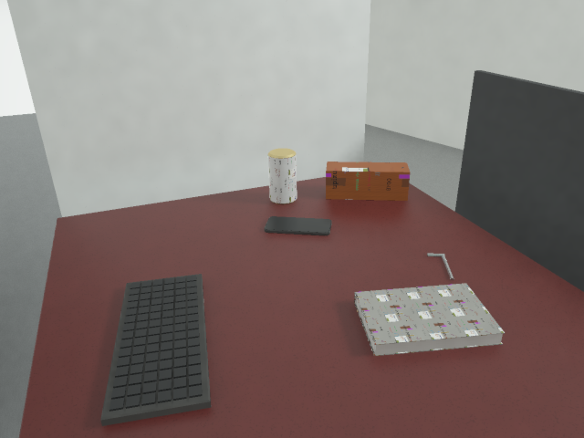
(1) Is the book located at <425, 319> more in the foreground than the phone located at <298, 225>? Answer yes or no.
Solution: yes
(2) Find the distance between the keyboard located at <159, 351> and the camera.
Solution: I'd estimate 68.0cm.
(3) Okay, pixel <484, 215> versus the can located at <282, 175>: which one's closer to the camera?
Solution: That's the can located at <282, 175>.
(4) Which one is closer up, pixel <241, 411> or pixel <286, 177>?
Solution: Pixel <241, 411> is the nearer one.
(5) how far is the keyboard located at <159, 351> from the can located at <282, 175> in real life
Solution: roughly 55.2cm
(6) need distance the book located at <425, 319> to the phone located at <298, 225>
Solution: The distance is about 39.0cm.
